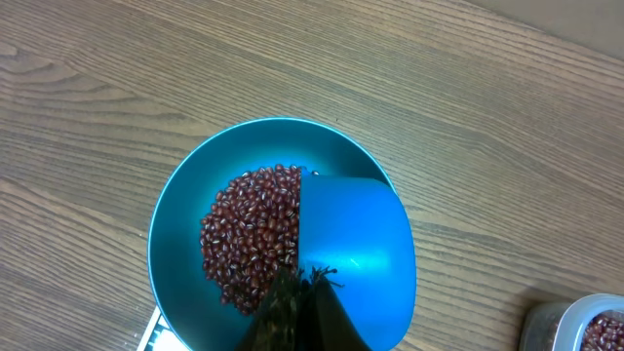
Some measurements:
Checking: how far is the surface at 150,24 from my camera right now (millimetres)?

Around 337 millimetres.

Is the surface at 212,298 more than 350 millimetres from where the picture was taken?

No.

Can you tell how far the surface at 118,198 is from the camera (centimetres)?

That's 29.9 centimetres.

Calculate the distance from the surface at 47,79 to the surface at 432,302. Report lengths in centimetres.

Just about 44.1 centimetres.

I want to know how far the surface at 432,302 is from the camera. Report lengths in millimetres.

Approximately 300 millimetres.

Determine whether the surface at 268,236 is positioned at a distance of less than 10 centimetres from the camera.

No.

